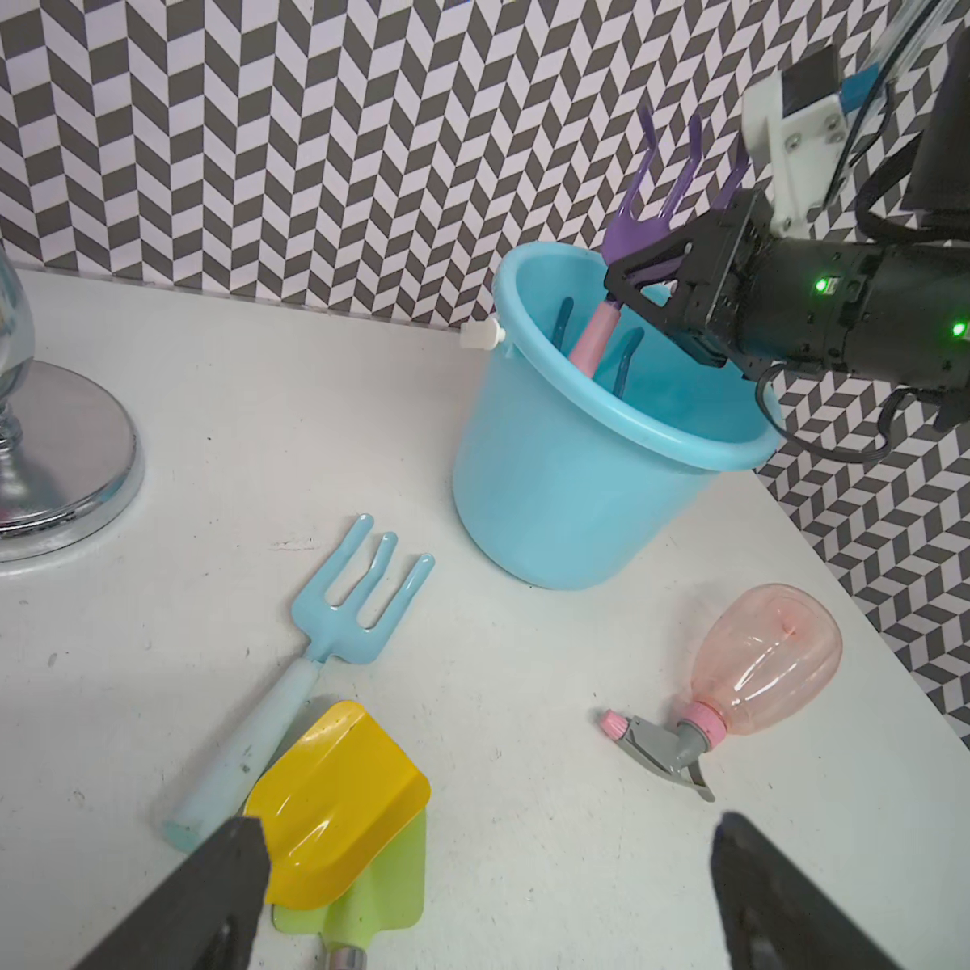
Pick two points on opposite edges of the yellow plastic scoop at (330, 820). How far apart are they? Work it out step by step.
Actual span ≈ 6.8 cm
Edge pixels: (274, 764), (371, 861)
Span in pixels = √((371 - 274)² + (861 - 764)²) = 137 px
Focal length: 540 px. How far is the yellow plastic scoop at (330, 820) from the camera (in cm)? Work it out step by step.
Distance = focal length × actual span / span in pixels = 540 × 6.8 / 137 = 26.8 cm
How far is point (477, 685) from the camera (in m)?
0.37
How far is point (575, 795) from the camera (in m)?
0.35
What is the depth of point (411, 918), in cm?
27.3
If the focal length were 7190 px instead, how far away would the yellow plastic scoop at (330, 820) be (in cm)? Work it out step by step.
Distance = focal length × actual span / span in pixels = 7190 × 6.8 / 137 = 356.9 cm
